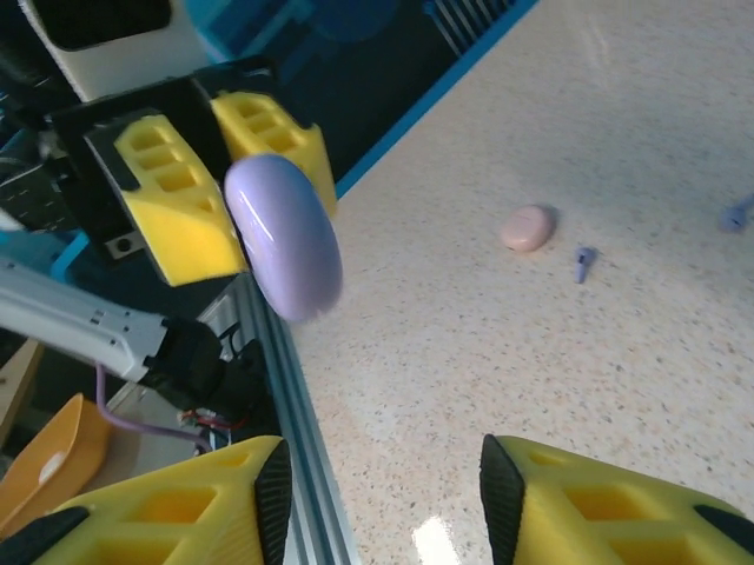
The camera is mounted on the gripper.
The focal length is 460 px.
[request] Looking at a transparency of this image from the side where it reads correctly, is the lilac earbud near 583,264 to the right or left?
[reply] right
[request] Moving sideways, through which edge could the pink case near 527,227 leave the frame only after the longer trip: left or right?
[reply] left
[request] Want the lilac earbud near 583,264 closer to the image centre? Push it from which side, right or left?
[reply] right
